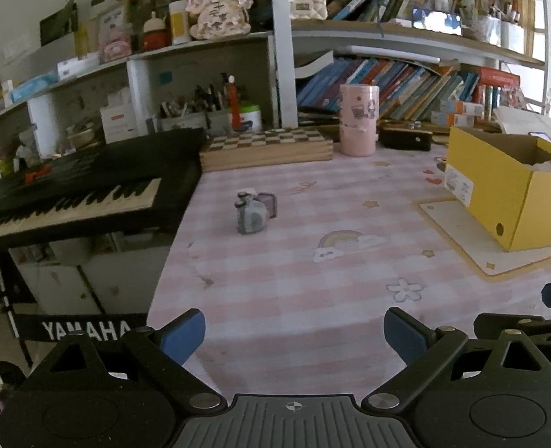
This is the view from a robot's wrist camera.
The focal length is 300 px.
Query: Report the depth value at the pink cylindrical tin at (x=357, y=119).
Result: approximately 62.3cm
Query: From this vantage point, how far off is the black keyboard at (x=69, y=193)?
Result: approximately 59.7cm
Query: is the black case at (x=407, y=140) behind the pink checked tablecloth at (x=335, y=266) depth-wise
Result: yep
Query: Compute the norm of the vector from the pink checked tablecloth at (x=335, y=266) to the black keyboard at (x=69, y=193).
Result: approximately 62.2cm
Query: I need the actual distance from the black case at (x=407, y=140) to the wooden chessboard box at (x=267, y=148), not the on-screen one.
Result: approximately 34.7cm
